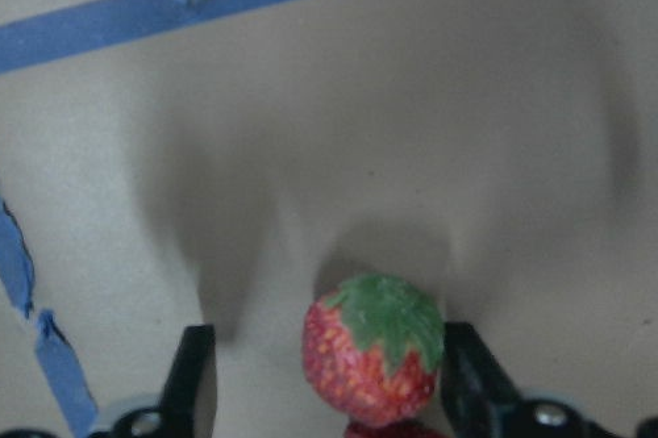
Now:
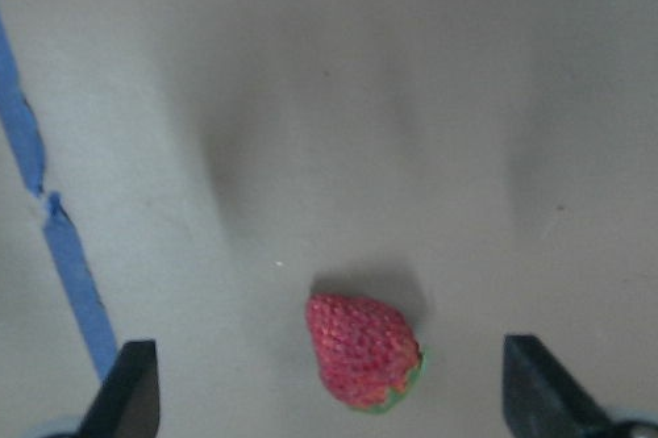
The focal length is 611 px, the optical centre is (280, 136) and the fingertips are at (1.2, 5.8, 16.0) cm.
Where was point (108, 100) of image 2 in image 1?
[108, 205]
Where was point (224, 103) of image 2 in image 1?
[246, 208]
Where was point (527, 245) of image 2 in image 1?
[603, 361]
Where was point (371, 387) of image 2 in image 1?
out of view
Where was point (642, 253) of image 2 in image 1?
out of view
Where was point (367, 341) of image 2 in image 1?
out of view
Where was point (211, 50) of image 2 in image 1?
[230, 147]
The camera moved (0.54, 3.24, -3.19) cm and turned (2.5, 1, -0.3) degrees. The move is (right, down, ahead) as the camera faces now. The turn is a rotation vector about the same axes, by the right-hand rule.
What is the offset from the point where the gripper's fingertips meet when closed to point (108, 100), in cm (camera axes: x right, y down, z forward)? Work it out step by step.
Match in image 1: (108, 205)
Lens distortion: small
With the camera's turn undone = (108, 205) rotated by (-2.5, -1, 0.3) degrees = (95, 232)
Shift in y = 232 - 100 = 132 px
Pixels from centre = 232 - 136 = 96 px
Depth = (focal length · move down - pixels from centre · move ahead) / shift = (611 · 3.24 - 96 · (-3.19)) / 132 = (1979.64 - (-306.24)) / 132 = 2285.88 / 132 = 17.3 cm
Right of the camera = (x - centre x) · depth / focal length = (108 - 280) · 17.3 / 611 = -4.9 cm
Down from the camera = (y - centre y) · depth / focal length = (100 - 136) · 17.3 / 611 = -1.0 cm
Offset = (right, down, depth) - fingertips = (-4.9, -1.0, 17.3) - (1.2, 5.8, 16.0) = (-6.1, -6.8, 1.3) cm
Would closing now pinch that exact spot? no
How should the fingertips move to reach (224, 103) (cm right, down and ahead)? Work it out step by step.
Match in image 1: (246, 208)
Lens distortion: small
With the camera's turn undone = (246, 208) rotated by (-2.5, -1, 0.3) degrees = (235, 235)
Shift in y = 235 - 103 = 132 px
Pixels from centre = 235 - 136 = 99 px
Depth = (focal length · move down - pixels from centre · move ahead) / shift = (611 · 3.24 - 99 · (-3.19)) / 132 = (1979.64 - (-315.81)) / 132 = 2295.45 / 132 = 17.4 cm
Right of the camera = (x - centre x) · depth / focal length = (224 - 280) · 17.4 / 611 = -1.6 cm
Down from the camera = (y - centre y) · depth / focal length = (103 - 136) · 17.4 / 611 = -0.9 cm
Offset = (right, down, depth) - fingertips = (-1.6, -0.9, 17.4) - (1.2, 5.8, 16.0) = (-2.8, -6.7, 1.4) cm
Would closing now pinch that exact spot? no
